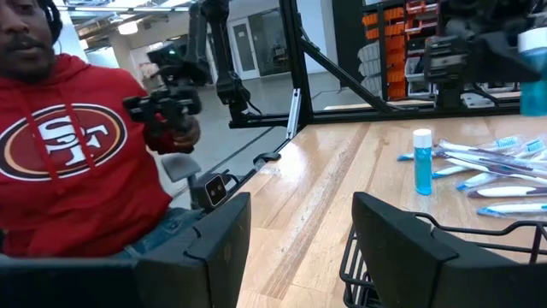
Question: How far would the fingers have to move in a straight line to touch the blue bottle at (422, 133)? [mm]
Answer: 319

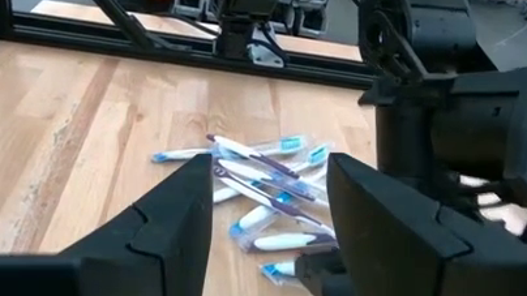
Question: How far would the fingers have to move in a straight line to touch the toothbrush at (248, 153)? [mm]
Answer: 385

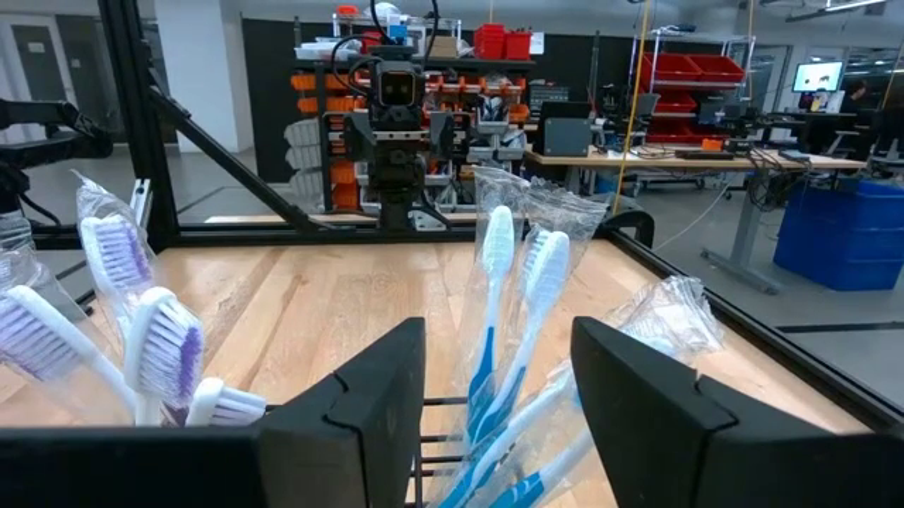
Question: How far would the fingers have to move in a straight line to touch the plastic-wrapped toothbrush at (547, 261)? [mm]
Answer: 55

